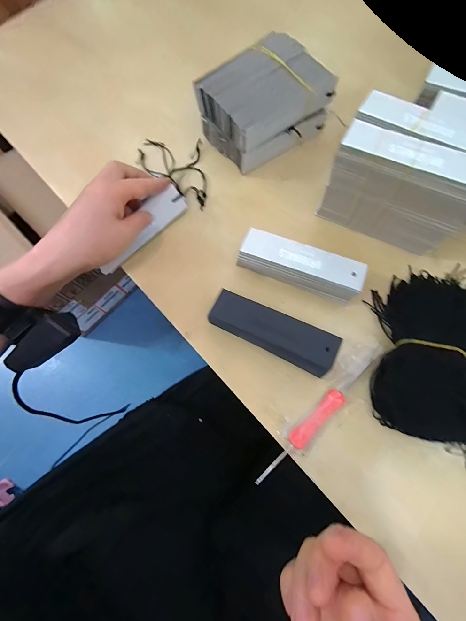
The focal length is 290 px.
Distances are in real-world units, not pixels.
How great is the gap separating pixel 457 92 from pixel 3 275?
437 mm

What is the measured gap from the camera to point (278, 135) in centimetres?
34.7

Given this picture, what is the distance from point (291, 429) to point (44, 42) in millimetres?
639

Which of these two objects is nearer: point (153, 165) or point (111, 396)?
point (153, 165)

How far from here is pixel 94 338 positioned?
107.4 cm

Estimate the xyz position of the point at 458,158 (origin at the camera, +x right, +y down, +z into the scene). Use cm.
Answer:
(18.5, -12.5, 23.6)

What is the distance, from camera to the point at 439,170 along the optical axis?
0.234 meters

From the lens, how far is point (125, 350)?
43.23 inches

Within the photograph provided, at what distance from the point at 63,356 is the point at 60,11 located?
0.930m

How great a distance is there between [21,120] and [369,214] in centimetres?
49.4

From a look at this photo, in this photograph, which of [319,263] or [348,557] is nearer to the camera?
[348,557]

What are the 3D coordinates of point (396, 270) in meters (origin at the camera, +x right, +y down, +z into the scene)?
(0.182, -0.044, 0.319)

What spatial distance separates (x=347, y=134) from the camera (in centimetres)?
24.9

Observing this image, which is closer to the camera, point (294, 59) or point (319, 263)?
point (319, 263)

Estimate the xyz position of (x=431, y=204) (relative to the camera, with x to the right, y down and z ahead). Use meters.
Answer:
(0.182, -0.097, 0.262)

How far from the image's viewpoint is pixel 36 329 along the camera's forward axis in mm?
266

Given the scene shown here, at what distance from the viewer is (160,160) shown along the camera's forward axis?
38.6 centimetres

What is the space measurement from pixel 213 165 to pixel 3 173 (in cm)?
107.0

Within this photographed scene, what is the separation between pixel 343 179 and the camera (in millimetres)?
279

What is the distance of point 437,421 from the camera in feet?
0.779

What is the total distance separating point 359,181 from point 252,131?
13.4 centimetres

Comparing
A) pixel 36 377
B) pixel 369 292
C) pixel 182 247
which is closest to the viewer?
pixel 369 292

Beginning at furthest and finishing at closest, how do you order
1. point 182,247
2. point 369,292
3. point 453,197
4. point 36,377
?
point 36,377 → point 182,247 → point 369,292 → point 453,197
